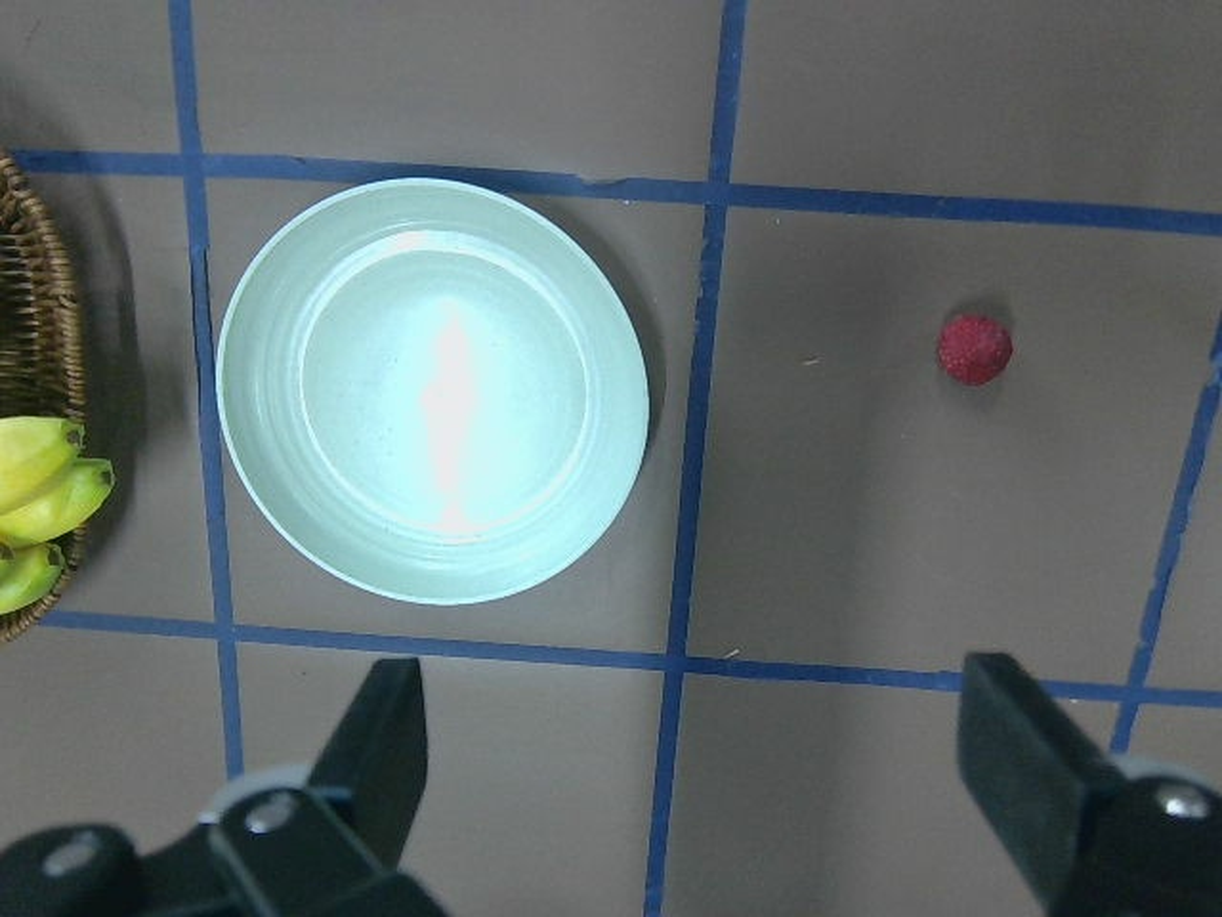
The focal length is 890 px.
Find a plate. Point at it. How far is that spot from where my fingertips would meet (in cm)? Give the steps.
Where the fingertips would meet: at (690, 672), depth ≈ 15.9 cm
Plate: at (434, 396), depth ≈ 41.9 cm
Forward = object depth - fingertip depth = 41.9 - 15.9 = 26.0 cm
Right of the fingertips ≈ -10.1 cm
Down from the fingertips ≈ -6.6 cm
Straight-line distance = √(forward² + right² + down²) = √(26.0² + (-10.1)² + (-6.6)²) = 28.7 cm
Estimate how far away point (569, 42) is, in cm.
37.9
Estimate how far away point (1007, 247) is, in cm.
39.8
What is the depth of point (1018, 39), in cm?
37.4
